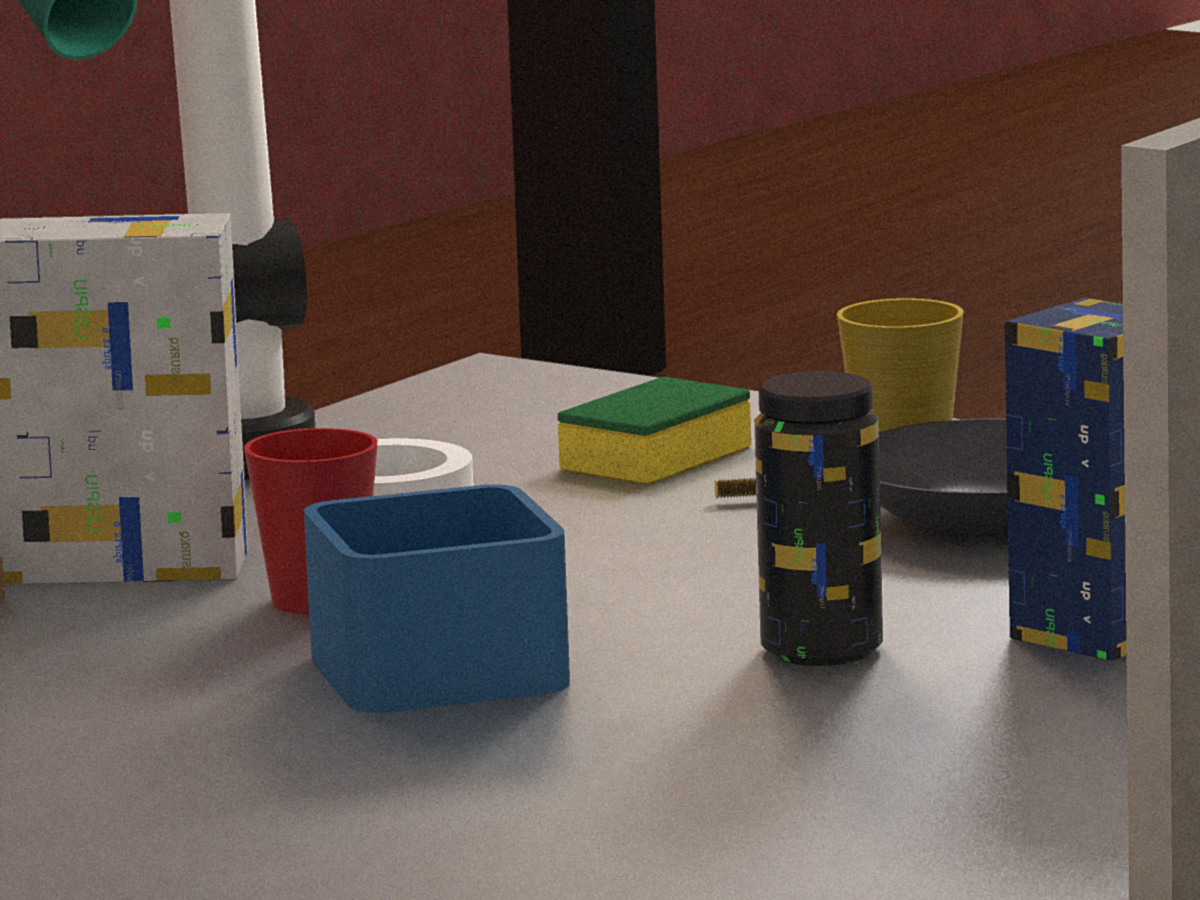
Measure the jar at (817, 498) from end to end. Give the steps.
Real size ≈ 15.9 cm
Opposite edges: (815, 371), (821, 665)
Size in pixels = √((821 − 815)² + (665 − 371)²) = 294 px
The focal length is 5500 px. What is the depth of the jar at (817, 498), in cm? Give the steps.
Distance from the camera = focal length × real size ÷ size in pixels = 5500 × 15.9 ÷ 294 = 297.4 cm
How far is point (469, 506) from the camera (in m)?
3.037
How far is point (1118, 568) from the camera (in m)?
2.963
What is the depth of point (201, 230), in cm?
315.0
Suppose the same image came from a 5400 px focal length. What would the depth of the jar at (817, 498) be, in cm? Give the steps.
Distance from the camera = focal length × real size ÷ size in pixels = 5400 × 15.9 ÷ 294 = 292.0 cm
